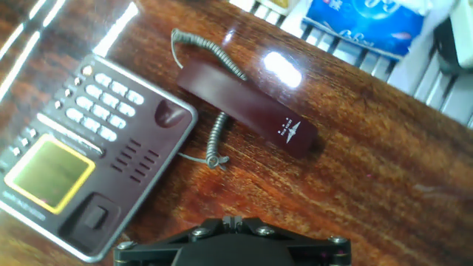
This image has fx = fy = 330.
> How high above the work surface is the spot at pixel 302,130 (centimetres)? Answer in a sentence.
It's 3 cm up.
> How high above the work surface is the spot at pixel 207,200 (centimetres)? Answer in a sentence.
Its height is 0 cm.
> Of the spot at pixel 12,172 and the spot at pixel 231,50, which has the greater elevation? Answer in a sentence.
It's the spot at pixel 12,172.
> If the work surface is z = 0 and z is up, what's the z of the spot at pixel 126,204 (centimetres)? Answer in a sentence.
It's 5 cm up.
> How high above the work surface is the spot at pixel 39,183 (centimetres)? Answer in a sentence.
Its height is 6 cm.
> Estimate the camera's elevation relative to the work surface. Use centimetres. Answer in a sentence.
It's 43 cm up.
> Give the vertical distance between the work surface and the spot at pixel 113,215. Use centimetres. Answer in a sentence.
It's 5 cm up.
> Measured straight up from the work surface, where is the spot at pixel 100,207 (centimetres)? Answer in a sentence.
Its height is 5 cm.
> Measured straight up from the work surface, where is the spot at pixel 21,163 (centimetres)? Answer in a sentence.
It's 6 cm up.
